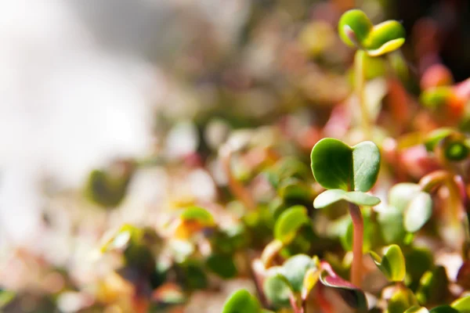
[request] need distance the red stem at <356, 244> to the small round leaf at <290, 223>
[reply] 0.6 inches
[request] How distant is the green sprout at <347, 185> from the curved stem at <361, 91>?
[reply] 1.8 inches
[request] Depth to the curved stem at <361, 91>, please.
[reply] 6.1 inches
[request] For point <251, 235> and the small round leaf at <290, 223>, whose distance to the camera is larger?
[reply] point <251, 235>
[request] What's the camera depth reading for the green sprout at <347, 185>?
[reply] 4.5 inches
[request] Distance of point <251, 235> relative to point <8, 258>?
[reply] 2.7 inches
